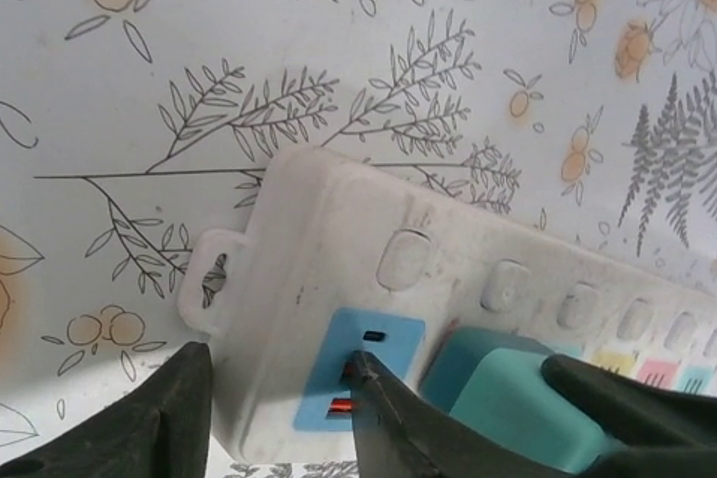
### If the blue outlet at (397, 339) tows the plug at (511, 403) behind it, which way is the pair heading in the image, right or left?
left

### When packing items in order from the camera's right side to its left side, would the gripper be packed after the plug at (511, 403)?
yes

